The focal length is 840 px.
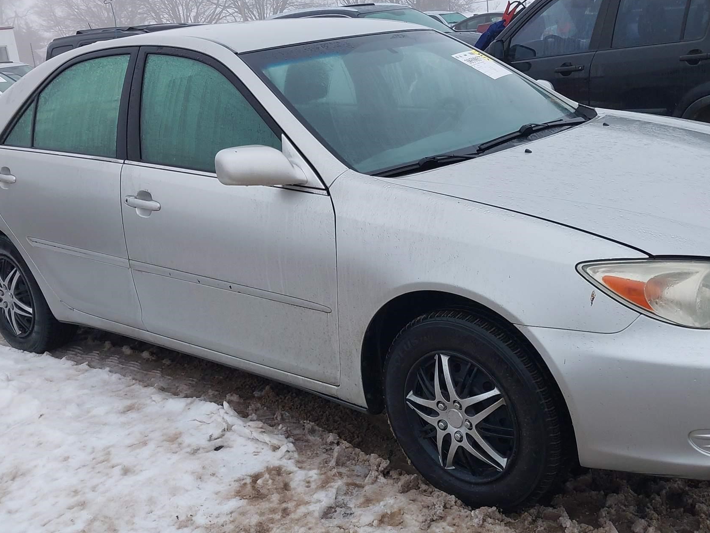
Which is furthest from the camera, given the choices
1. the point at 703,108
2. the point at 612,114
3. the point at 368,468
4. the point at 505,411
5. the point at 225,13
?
the point at 225,13

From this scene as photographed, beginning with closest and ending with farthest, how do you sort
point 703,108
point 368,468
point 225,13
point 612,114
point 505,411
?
point 505,411
point 368,468
point 612,114
point 703,108
point 225,13

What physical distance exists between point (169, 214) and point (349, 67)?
0.99 m

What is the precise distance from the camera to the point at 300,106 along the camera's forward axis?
333 cm

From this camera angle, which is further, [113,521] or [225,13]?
[225,13]

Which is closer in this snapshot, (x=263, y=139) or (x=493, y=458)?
(x=493, y=458)

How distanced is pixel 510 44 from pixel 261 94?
4030mm

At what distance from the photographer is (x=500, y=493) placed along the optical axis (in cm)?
277

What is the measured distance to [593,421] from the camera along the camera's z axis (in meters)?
2.49

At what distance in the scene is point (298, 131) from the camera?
323 cm

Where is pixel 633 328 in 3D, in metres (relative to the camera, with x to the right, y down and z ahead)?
(0.80, 0.18, 2.39)

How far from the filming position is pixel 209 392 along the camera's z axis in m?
4.16

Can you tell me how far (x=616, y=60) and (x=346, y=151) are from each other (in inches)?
145

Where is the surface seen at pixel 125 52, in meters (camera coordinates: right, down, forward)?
(-1.09, -1.01, 4.02)

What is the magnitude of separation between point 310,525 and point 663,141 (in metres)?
2.05

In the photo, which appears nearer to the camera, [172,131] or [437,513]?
[437,513]

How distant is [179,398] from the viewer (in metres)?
4.05

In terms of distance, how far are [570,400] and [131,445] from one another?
2.00 m

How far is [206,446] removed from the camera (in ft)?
11.6

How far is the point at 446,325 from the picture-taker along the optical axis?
8.97 ft

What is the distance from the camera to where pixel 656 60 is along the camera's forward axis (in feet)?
19.3

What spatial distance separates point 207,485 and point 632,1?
4.79m

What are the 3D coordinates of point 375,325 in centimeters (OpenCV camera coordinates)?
(7, 21, 300)
